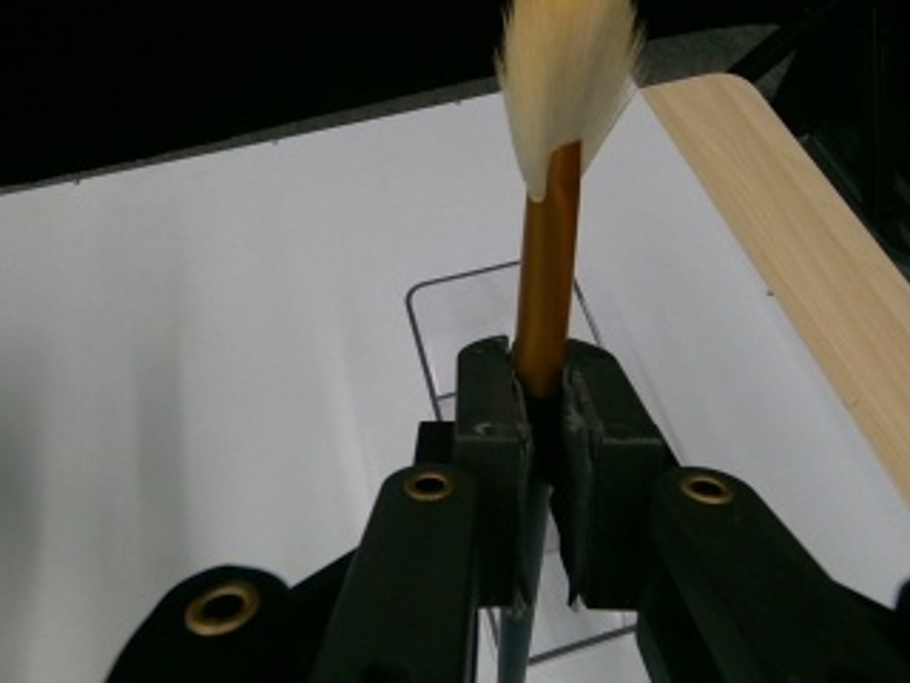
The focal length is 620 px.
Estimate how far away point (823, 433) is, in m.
0.308
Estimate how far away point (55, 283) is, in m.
0.350
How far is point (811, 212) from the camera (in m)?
0.410
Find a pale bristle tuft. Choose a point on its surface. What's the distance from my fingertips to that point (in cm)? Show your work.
Where the fingertips would meet: pixel (517, 377), depth ≈ 11.2 cm
Pale bristle tuft: pixel (573, 38), depth ≈ 7.8 cm
Forward = object depth - fingertip depth = 7.8 - 11.2 = -3.4 cm
Right of the fingertips ≈ 0.4 cm
Down from the fingertips ≈ -4.5 cm
Distance = sqrt(forward^2 + right^2 + down^2) = sqrt((-3.4)^2 + 0.4^2 + (-4.5)^2) = 5.7 cm
